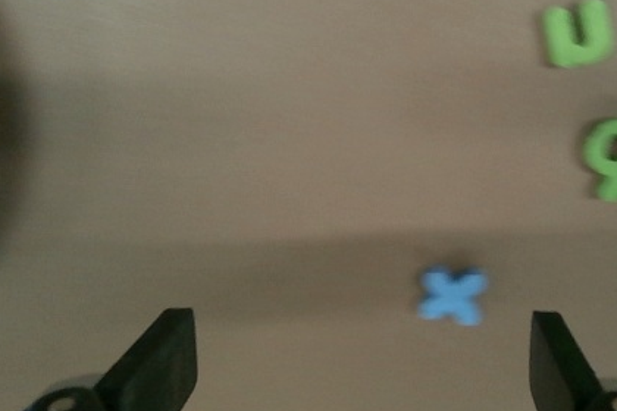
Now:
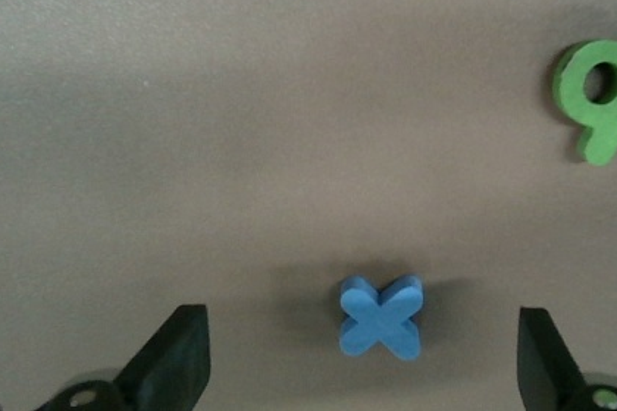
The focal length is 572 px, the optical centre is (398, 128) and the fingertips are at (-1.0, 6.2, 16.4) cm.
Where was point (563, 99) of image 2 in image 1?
[589, 155]
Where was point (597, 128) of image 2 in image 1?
[611, 177]
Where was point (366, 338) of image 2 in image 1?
[439, 307]
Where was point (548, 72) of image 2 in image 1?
[580, 136]
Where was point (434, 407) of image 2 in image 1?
[481, 362]
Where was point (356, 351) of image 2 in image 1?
[429, 316]
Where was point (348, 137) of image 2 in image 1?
[437, 166]
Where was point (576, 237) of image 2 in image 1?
[591, 249]
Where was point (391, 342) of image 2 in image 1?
[457, 311]
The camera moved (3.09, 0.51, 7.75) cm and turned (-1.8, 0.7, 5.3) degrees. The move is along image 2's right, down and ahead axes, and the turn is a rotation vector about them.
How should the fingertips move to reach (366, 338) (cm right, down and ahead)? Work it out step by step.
In image 1: (439, 307)
Lens distortion: small
Corrected for the turn = (439, 307) rotated by (1.8, -0.7, -5.3) degrees = (447, 283)
Disparity in x = 447 - 366 = 81 px
Pixels from centre = 447 - 398 = 49 px
Depth = (focal length × move right - pixels from centre × move ahead) / disparity = (572 × 3.09 - 49 × 7.75) / 81 = (1767.48 - 379.75) / 81 = 1387.73 / 81 = 17.1 cm
Right of the camera = (x - centre x) × depth / focal length = (366 - 398) × 17.1 / 572 = -1.0 cm
Down from the camera = (y - centre y) × depth / focal length = (338 - 128) × 17.1 / 572 = 6.3 cm
Offset = (right, down, depth) - fingertips = (-1.0, 6.3, 17.1) - (-1.0, 6.2, 16.4) = (0.0, 0.1, 0.7) cm
Between the fingers? maybe
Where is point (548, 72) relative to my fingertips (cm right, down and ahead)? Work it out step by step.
In image 1: (580, 136)
Lens distortion: small
Corrected for the turn = (580, 136) rotated by (1.8, -0.7, -5.3) degrees = (572, 102)
Disparity in y = 102 - 72 = 30 px
Pixels from centre = 102 - 128 = -26 px
Depth = (focal length × move down - pixels from centre × move ahead) / disparity = (572 × 0.51 - (-26) × 7.75) / 30 = (291.72 - (-201.5)) / 30 = 493.22 / 30 = 16.4 cm
Right of the camera = (x - centre x) × depth / focal length = (548 - 398) × 16.4 / 572 = 4.3 cm
Down from the camera = (y - centre y) × depth / focal length = (72 - 128) × 16.4 / 572 = -1.6 cm
Offset = (right, down, depth) - fingertips = (4.3, -1.6, 16.4) - (-1.0, 6.2, 16.4) = (5.3, -7.8, 0.0) cm
Between the fingers? no
